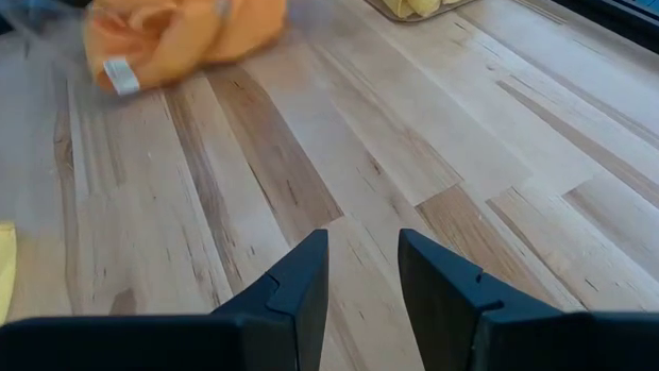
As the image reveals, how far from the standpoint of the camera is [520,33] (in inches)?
13.35

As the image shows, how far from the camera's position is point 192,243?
24.2 cm

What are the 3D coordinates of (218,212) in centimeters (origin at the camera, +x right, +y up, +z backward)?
(-8.2, -1.9, -25.5)

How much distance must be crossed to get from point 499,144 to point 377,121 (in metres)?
0.10

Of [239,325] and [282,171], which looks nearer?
[239,325]

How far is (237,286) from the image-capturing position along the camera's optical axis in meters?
0.22

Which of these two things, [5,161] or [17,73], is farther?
[17,73]

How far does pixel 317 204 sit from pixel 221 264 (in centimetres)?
7.6

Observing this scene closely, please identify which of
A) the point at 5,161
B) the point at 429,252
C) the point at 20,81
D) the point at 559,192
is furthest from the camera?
the point at 20,81

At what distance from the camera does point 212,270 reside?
0.753ft

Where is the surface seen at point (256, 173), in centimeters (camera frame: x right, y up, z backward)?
(-5.7, 0.9, -27.3)

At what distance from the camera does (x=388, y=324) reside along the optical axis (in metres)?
0.20

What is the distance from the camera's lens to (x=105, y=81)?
324 mm

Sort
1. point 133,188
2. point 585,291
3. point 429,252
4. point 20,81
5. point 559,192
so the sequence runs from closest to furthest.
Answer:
point 429,252 < point 585,291 < point 559,192 < point 133,188 < point 20,81

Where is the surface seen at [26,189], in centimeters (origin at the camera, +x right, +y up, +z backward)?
(-25.2, -0.3, -28.9)

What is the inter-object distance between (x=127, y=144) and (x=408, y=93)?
0.25 meters

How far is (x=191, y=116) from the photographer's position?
31.9 cm

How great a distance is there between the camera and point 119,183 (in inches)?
11.09

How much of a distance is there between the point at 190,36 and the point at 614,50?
1.290 feet

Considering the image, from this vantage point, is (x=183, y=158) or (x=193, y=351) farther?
(x=183, y=158)

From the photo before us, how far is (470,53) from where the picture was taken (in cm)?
32.9

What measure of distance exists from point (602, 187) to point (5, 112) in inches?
20.97
